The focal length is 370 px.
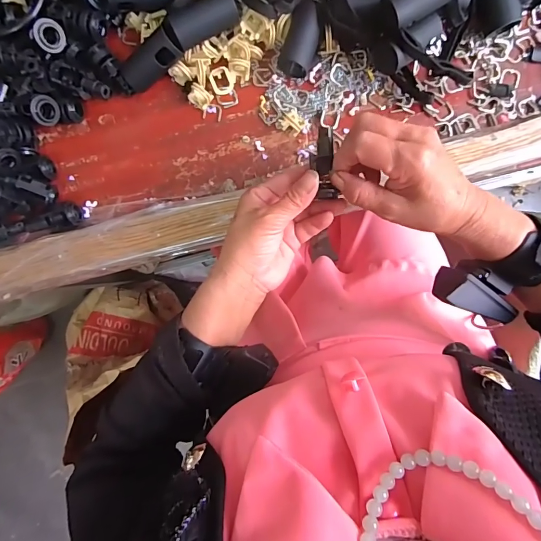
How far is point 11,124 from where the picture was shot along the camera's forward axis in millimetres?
344

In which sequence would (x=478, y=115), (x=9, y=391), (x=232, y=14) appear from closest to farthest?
(x=232, y=14) < (x=478, y=115) < (x=9, y=391)

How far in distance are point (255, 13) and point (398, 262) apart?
32.0cm

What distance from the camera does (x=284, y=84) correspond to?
379 millimetres

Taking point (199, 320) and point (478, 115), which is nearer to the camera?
point (199, 320)

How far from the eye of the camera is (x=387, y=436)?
0.640 feet

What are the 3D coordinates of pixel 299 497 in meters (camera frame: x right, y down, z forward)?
(0.013, 0.106, 0.172)

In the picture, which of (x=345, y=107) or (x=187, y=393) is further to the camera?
(x=345, y=107)

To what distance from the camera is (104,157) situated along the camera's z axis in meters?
0.39

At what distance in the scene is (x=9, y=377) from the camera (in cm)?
107.9

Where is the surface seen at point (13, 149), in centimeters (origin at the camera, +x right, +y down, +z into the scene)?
(-24.5, -11.6, 35.2)

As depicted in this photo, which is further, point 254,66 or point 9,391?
point 9,391

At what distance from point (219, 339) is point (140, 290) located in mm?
658

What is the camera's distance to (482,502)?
6.19 inches

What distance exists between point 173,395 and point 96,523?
0.312ft

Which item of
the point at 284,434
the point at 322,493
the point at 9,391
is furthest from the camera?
the point at 9,391

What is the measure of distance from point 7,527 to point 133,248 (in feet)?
4.10

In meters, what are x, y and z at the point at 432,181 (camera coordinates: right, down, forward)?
(0.108, -0.059, 0.246)

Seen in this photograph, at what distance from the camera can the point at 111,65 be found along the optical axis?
372mm

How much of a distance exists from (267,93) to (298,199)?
166 mm

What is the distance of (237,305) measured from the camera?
299 millimetres

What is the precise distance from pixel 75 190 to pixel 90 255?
0.242 feet

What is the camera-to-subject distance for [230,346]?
31.0 cm
